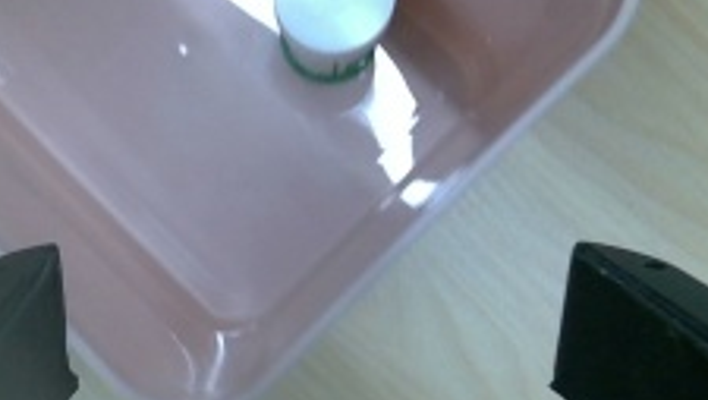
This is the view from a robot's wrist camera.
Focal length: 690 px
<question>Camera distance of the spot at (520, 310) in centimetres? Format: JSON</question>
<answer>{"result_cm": 28.8}</answer>
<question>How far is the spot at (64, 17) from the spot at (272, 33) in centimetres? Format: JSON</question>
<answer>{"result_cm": 8.8}</answer>
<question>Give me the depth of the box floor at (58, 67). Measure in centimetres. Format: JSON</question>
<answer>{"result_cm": 27.5}</answer>
